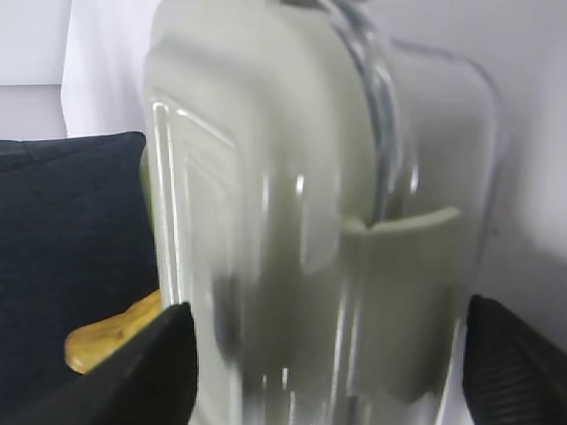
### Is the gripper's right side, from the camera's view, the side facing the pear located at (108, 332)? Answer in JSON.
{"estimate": "no"}

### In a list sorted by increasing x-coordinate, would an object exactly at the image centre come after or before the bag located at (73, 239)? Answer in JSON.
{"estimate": "after"}

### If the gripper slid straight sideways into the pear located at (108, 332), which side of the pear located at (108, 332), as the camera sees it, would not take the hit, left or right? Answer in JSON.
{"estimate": "left"}

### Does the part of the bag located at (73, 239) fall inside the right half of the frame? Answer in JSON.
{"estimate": "no"}

